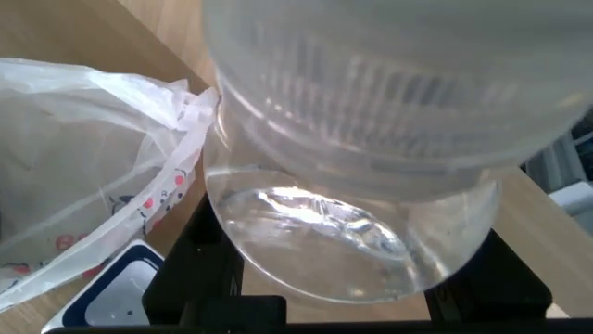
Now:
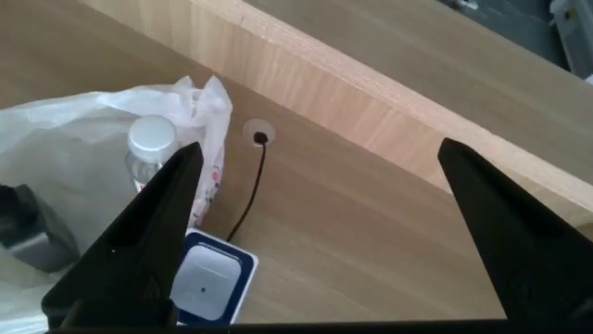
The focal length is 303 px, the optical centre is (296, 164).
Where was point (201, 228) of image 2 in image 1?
[148, 240]
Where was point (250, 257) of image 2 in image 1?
hidden
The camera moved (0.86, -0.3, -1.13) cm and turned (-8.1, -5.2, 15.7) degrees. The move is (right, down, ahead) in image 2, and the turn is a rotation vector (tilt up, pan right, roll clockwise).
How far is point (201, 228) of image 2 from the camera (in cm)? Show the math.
In image 1: (148, 240)
Lens distortion: small
With the camera's turn undone = (148, 240) rotated by (8.1, 5.2, -15.7) degrees = (203, 225)
Disparity in y = 225 − 228 = -3 px, too small to triangulate
Depth ≈ 38.3 cm
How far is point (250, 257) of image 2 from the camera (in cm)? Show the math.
In image 1: hidden, so can't triangulate
Depth ≈ 36.1 cm
